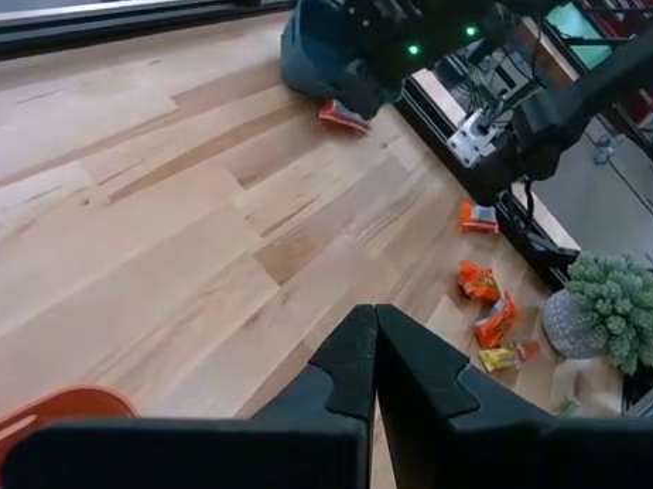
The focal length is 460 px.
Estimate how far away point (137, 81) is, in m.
0.42
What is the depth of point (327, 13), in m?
0.53
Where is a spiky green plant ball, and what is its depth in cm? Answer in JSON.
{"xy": [621, 294], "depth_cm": 53.6}
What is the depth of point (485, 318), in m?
0.54
